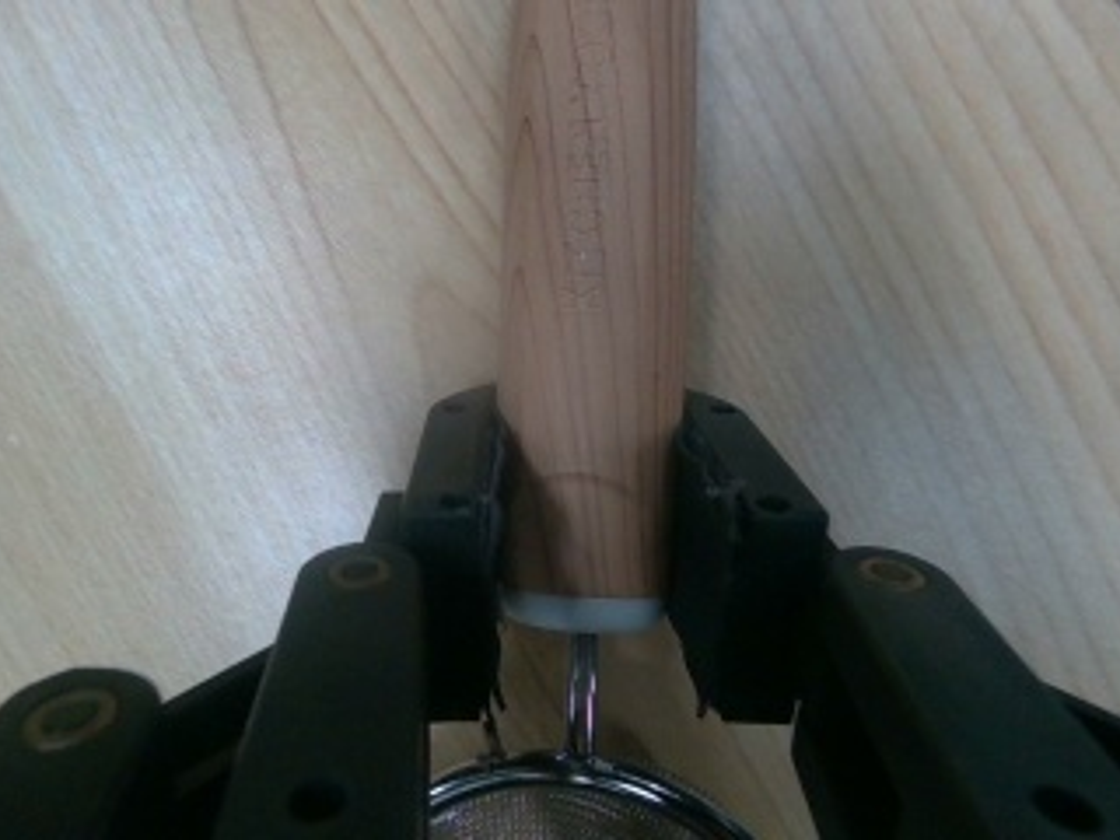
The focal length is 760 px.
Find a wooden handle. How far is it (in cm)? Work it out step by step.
Location: (600, 215)
Edge pixels: (506, 313), (685, 317)
Span in the image = √((685 - 506)² + (317 - 313)²) = 179 px
True span ≈ 2.0 cm
Depth = focal length × true span / span in the image = 760 × 2.0 / 179 = 8.5 cm
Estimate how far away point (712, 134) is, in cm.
10.9
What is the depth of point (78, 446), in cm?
11.1
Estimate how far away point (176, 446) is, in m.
0.111
